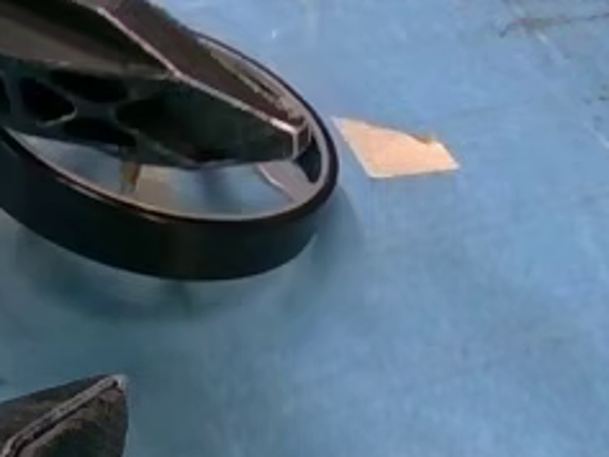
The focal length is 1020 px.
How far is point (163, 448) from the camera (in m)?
0.192
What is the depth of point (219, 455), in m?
0.191
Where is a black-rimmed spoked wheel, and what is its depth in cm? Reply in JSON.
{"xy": [237, 222], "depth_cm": 20.9}
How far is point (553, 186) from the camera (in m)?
0.266
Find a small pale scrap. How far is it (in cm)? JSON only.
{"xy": [391, 152], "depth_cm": 26.7}
